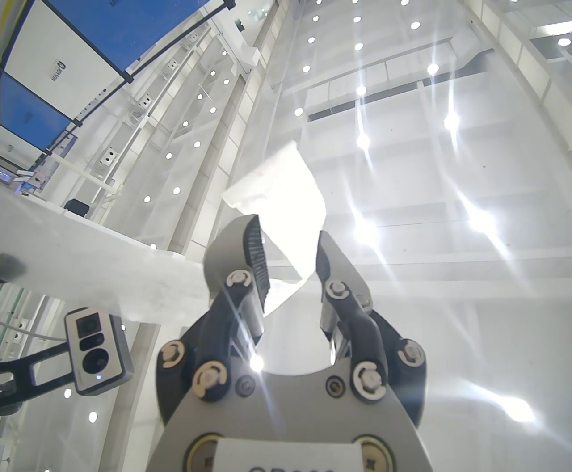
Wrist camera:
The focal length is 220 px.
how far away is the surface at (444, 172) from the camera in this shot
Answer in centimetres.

440 cm from the camera.

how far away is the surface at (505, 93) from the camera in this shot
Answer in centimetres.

430 cm from the camera.

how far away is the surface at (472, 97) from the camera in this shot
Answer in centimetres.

460 cm from the camera.

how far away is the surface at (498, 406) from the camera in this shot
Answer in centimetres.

276 cm from the camera.

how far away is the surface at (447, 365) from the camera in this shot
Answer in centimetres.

323 cm from the camera.

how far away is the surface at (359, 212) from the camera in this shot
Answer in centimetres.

487 cm from the camera.

